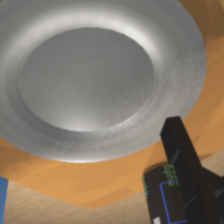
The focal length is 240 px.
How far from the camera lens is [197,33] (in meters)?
0.152

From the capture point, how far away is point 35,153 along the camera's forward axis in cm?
22.8

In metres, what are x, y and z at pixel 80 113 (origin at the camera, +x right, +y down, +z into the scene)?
(-0.028, 0.001, 0.207)

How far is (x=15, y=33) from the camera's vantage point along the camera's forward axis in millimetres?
135

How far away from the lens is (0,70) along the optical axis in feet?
0.507

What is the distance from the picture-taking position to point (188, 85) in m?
0.190

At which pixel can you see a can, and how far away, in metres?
(167, 217), 0.253 metres

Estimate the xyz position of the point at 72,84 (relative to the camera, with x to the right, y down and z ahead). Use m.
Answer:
(-0.031, -0.021, 0.181)

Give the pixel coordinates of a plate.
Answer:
(85, 66)

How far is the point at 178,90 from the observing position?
19.4 cm

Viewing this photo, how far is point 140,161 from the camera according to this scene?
0.960 feet

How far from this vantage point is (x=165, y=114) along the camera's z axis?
0.214 m
